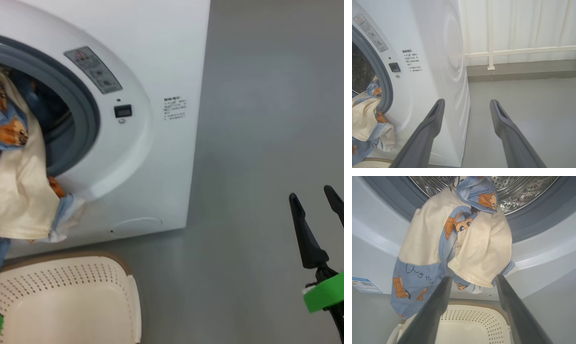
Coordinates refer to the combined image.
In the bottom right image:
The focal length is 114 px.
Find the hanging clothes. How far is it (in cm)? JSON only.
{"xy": [472, 246], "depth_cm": 18.6}
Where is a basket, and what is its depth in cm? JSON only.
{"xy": [472, 321], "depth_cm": 36.6}
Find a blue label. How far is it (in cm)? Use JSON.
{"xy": [361, 284], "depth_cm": 29.6}
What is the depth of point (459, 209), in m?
0.19
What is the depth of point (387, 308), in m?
0.38
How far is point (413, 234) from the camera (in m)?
0.17
